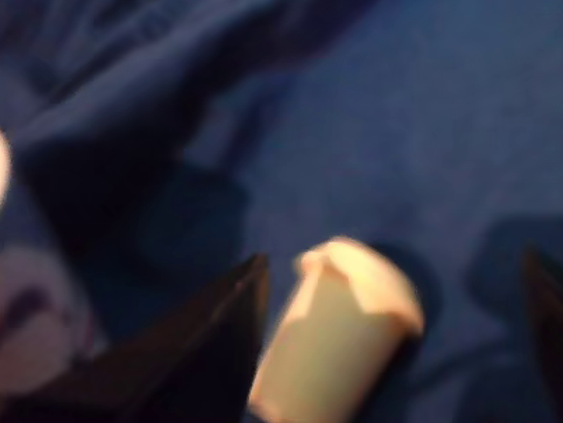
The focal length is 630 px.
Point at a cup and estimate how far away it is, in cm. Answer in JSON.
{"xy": [352, 311], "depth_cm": 15.6}
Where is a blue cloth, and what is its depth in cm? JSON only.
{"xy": [451, 45], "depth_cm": 28.1}
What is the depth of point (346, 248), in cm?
16.8
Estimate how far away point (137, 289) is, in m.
0.200
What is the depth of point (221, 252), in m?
0.204
